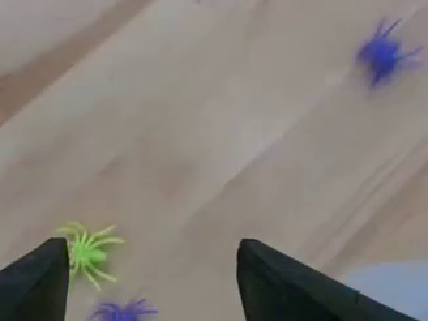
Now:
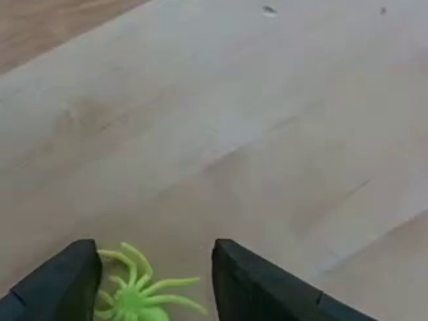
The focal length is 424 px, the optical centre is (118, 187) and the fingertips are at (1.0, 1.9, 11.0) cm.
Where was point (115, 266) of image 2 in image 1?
[67, 233]
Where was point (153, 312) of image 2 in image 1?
[95, 252]
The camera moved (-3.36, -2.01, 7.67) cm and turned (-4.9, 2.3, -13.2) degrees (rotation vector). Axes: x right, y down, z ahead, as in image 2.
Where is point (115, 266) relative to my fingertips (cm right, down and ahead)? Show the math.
Match in image 1: (67, 233)
Lens distortion: small
Without the rotation = (67, 233) rotated by (4.9, -2.3, 13.2) degrees = (45, 182)
Disparity in y = 182 − 266 = -84 px
Pixels from centre = 182 − 187 = -5 px
Depth = (focal length × move down − pixels from centre × move ahead) / disparity = (424 × (-2.01) − (-5) × 7.67) / (-84) = (-852.24 − (-38.35)) / (-84) = -813.89 / (-84) = 9.7 cm
Right of the camera = (x − centre x) × depth / focal length = (115 − 118) × 9.7 / 424 = -0.1 cm
Down from the camera = (y − centre y) × depth / focal length = (266 − 187) × 9.7 / 424 = 1.8 cm
Offset = (right, down, depth) − fingertips = (-0.1, 1.8, 9.7) − (1.0, 1.9, 11.0) = (-1.1, -0.1, -1.3) cm
Between the fingers? yes
